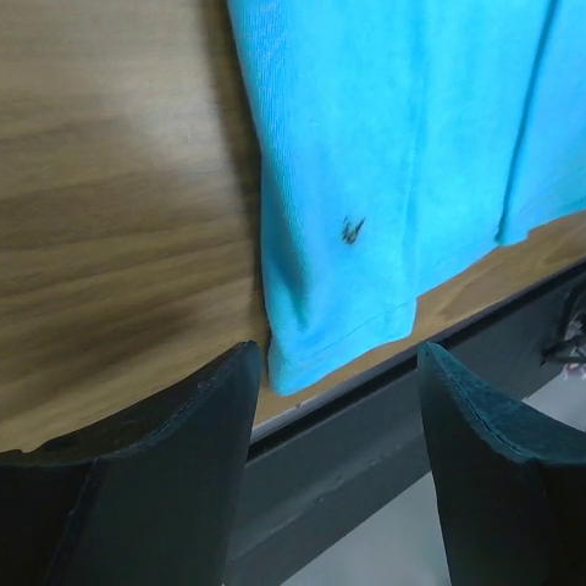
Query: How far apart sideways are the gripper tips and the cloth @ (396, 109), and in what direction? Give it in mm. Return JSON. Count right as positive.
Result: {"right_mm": 20}
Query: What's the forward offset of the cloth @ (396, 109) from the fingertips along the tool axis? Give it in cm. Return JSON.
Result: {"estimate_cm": 7.4}
